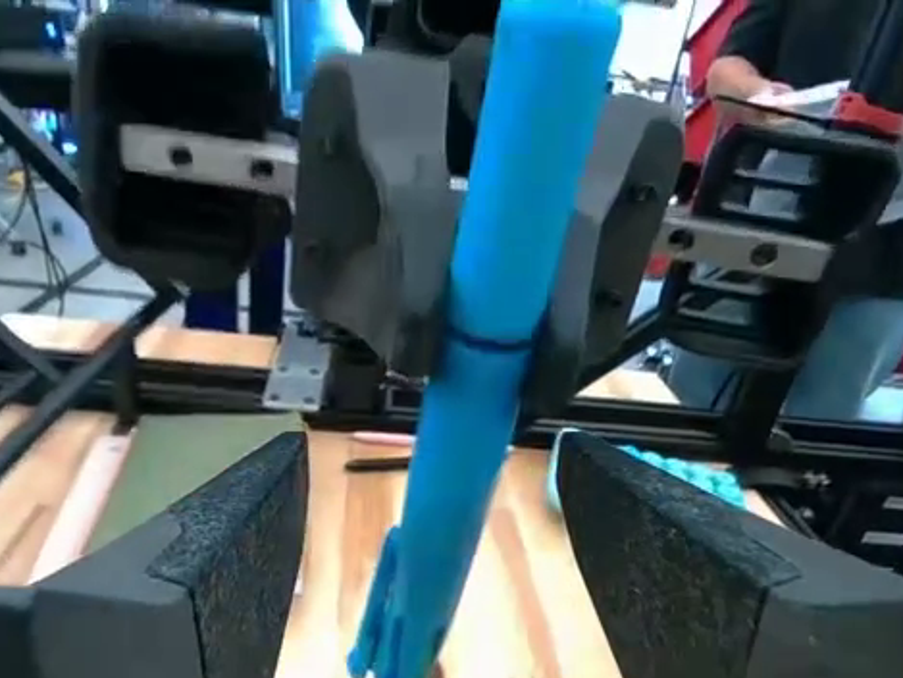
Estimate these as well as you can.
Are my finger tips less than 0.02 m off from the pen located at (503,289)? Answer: Nope.
